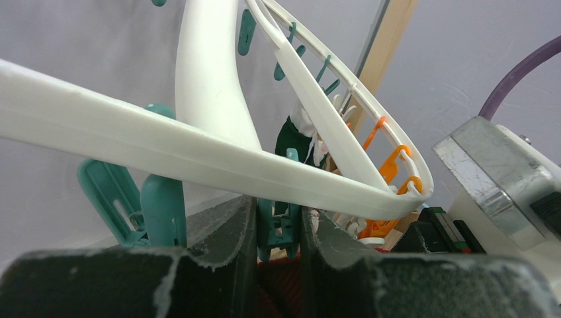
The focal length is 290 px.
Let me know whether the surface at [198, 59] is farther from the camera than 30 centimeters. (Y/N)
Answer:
N
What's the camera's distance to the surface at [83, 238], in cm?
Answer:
48.2
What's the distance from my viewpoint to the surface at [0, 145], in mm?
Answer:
339
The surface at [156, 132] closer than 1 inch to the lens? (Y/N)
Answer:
N
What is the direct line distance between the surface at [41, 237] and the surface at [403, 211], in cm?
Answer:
53.2
